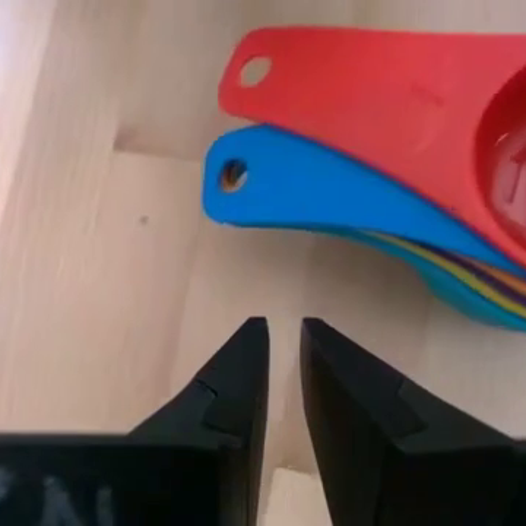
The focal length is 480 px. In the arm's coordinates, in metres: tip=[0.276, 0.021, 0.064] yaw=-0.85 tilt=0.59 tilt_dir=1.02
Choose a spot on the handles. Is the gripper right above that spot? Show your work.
Handles: pixel (256, 167)
Spot straight below the gripper: (303, 351)
Error right in the picture: about -0.008 m
Error up in the picture: about 0.047 m
Picture right, in the arm's axes = (cos(yaw), sin(yaw)) = (cos(-0.85), sin(-0.85)) = (0.660, -0.751)
Picture up, in the arm's axes = (-sin(yaw), cos(yaw)) = (0.751, 0.660)
Move = error right * picture right + error up * picture up = -0.008 * (0.660, -0.751) + 0.047 * (0.751, 0.660) = (0.030, 0.037) m
New position = tip + move = (0.276, 0.021) + (0.030, 0.037) = (0.306, 0.058) m
Distance to move = sqrt(0.030^2 + 0.037^2) = 0.048 m
Lined up (within 0.02 m)? 0.048 >= 0.02, so no
